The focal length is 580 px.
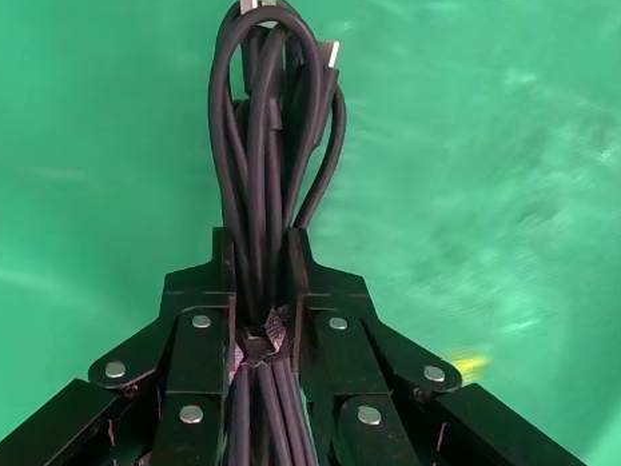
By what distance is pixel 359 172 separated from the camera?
19.2cm

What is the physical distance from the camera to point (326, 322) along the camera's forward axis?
0.122 meters

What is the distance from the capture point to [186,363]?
0.106 m

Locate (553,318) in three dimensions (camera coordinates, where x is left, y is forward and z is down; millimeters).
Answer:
(-78, 202, 28)

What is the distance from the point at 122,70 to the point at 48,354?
0.106 m

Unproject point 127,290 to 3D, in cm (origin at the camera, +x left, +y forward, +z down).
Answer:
(6.4, 19.8, 2.0)

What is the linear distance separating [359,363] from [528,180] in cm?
11.1

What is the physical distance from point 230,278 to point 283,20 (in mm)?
64

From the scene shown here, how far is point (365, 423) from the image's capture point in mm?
94

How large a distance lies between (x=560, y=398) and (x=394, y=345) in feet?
0.381

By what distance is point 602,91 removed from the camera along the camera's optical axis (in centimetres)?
18.9

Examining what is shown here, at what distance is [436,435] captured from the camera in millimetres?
105

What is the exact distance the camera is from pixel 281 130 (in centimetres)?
15.0

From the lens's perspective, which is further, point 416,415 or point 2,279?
point 2,279

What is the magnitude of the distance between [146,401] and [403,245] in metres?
0.113

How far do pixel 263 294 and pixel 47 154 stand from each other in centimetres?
9.5

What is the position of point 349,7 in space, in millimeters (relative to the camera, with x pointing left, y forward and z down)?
(-11, 183, -70)

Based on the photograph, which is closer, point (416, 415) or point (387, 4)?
point (416, 415)

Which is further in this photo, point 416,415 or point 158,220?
point 158,220

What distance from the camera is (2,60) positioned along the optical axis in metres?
0.182

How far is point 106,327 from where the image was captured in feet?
0.656
